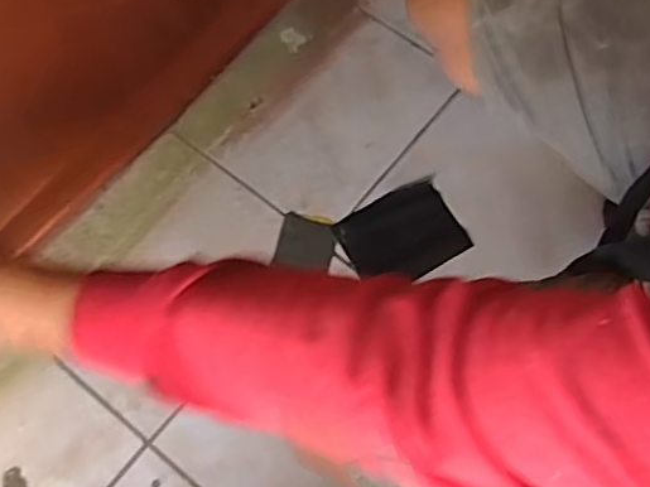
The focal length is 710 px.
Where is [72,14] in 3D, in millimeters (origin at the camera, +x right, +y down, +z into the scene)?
(-157, -143, 457)

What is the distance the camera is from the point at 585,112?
596 mm

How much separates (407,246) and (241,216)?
21.0 cm

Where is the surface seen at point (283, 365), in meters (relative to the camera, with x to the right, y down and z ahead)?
(-0.020, 0.059, 0.343)

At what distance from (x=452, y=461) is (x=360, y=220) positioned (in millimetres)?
576

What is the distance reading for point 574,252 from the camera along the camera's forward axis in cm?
87.8

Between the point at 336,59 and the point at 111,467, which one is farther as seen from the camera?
the point at 336,59

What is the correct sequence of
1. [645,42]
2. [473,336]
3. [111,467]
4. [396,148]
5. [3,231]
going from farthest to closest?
[396,148]
[111,467]
[645,42]
[3,231]
[473,336]

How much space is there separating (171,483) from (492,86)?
542 millimetres

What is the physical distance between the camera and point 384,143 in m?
0.914

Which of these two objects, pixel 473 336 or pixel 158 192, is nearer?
pixel 473 336

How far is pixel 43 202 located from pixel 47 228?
0.064 feet

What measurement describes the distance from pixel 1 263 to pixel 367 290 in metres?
0.190

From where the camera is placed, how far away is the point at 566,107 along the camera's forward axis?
1.978 feet

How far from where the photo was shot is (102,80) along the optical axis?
495 millimetres

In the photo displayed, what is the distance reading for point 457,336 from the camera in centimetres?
32.7

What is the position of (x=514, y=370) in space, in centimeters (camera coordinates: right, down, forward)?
(7.7, 5.2, 28.3)

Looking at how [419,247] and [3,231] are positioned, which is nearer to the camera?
[3,231]

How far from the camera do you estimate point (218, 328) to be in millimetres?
354

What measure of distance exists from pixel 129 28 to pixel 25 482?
551mm

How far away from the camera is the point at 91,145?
20.15 inches

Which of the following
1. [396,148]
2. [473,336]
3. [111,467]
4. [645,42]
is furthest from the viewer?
[396,148]

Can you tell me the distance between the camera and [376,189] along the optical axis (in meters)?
0.890
